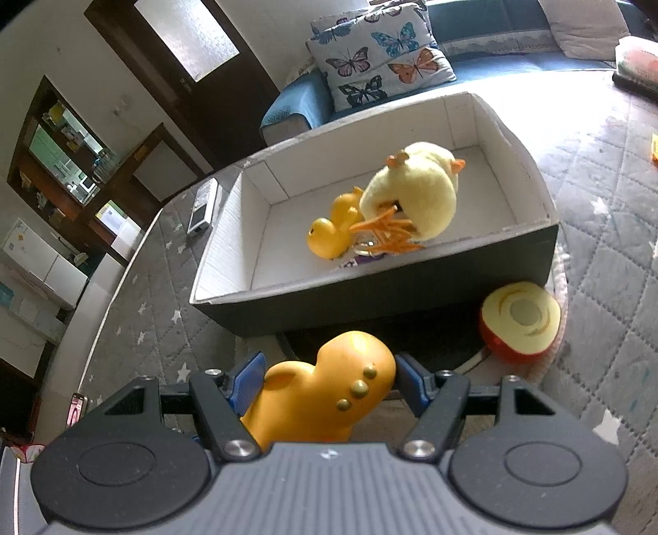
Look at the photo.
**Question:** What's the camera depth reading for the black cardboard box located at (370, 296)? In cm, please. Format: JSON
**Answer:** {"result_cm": 19.7}

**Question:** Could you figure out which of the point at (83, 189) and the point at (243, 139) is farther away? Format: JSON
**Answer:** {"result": "point at (83, 189)"}

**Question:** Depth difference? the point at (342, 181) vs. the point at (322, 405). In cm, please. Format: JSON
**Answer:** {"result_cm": 22.5}

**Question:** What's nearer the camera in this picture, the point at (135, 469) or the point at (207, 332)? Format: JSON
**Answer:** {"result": "point at (135, 469)"}

